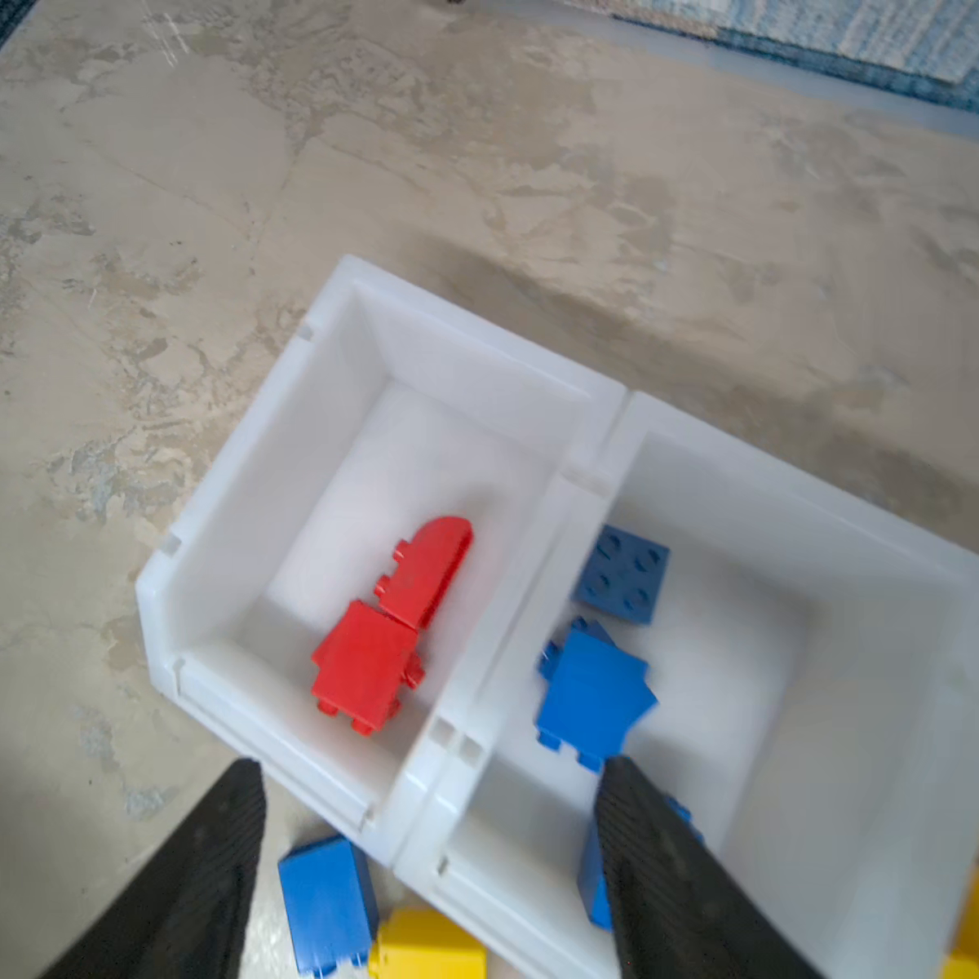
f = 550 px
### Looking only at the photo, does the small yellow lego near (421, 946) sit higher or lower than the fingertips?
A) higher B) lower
B

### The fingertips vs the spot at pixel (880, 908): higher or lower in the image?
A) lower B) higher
B

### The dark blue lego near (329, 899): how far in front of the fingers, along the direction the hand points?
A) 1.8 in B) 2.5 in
B

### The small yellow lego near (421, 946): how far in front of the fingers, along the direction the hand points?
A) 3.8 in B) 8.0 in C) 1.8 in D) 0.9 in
C

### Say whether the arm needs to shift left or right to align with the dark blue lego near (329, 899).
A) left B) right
A

